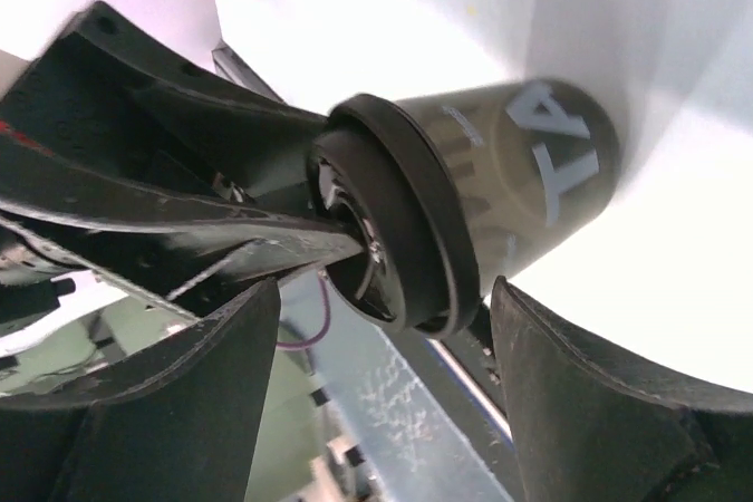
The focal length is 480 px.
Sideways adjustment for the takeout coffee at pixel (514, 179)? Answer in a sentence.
The left/right displacement of the takeout coffee at pixel (514, 179) relative to the tool tip is 1.6 inches right.
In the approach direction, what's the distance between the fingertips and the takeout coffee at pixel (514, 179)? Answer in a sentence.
In the gripper's forward direction, the gap from the tips to the takeout coffee at pixel (514, 179) measures 1.1 inches.
